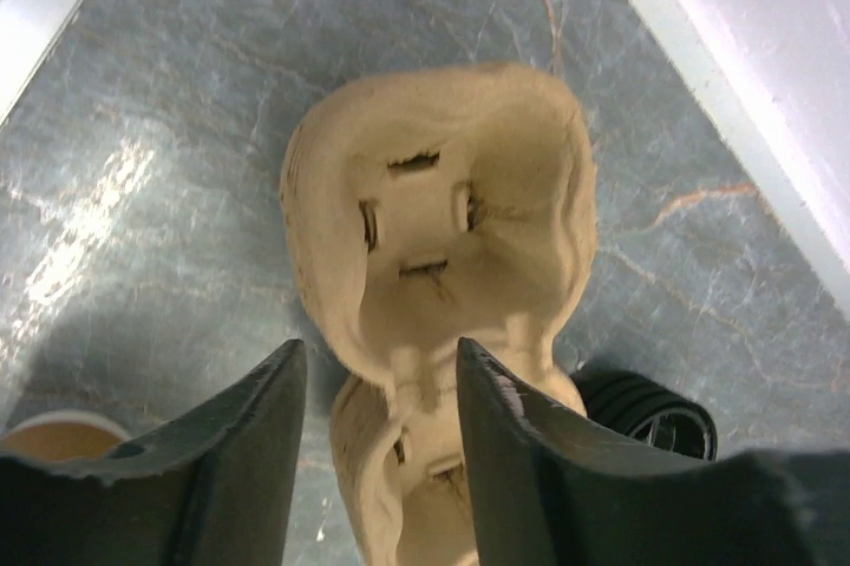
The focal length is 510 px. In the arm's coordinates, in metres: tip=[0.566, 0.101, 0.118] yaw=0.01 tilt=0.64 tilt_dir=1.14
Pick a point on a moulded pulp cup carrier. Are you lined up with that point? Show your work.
Moulded pulp cup carrier: at (445, 235)
Where the gripper would land if lowered vertically: (362, 325)
Gap right in the image ~ 0.047 m
Gap up in the image ~ 0.018 m
Image right, in the arm's axes = (cos(yaw), sin(yaw)) = (cos(0.01), sin(0.01)) = (1.000, 0.010)
Image up, in the arm's axes = (-sin(yaw), cos(yaw)) = (-0.010, 1.000)
Move = gap right * image right + gap up * image up = 0.047 * (1.000, 0.010) + 0.018 * (-0.010, 1.000) = (0.047, 0.018) m
Target = tip + move = (0.566, 0.101) + (0.047, 0.018) = (0.613, 0.119) m
Distance to move = sqrt(0.047**2 + 0.018**2) = 0.050 m
Lined up (within 0.02 m)? 0.050 >= 0.02, so no
